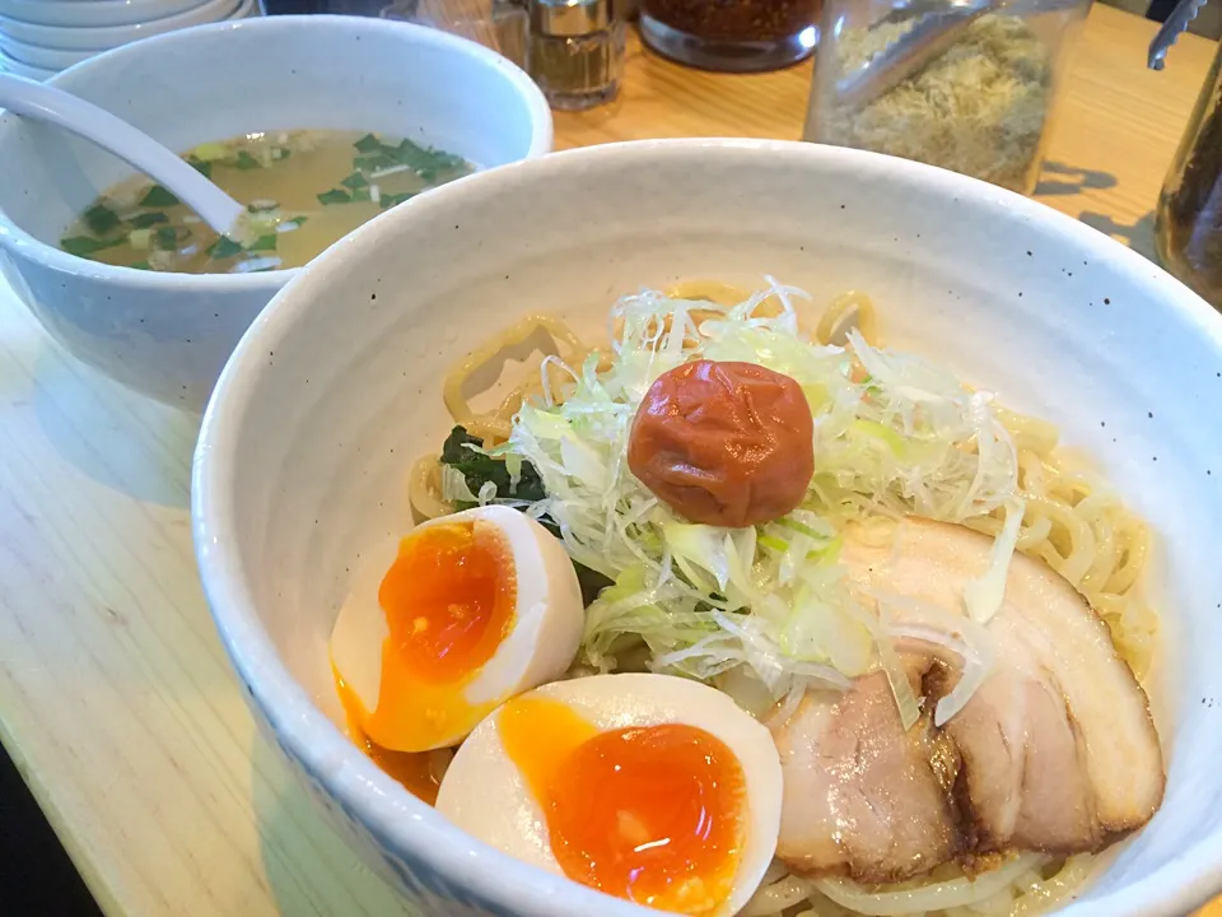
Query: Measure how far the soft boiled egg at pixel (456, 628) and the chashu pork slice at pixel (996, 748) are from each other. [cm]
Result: The actual distance between the soft boiled egg at pixel (456, 628) and the chashu pork slice at pixel (996, 748) is close to 8.9 cm.
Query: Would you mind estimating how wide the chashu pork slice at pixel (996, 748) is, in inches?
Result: From the image, the width of the chashu pork slice at pixel (996, 748) is estimated at 2.3 in.
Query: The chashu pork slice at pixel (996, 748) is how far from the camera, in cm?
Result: The chashu pork slice at pixel (996, 748) lies at roughly 23.5 cm from the camera.
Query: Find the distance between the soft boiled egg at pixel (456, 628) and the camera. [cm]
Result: The z-distance from the camera to the soft boiled egg at pixel (456, 628) is 24.7 cm.
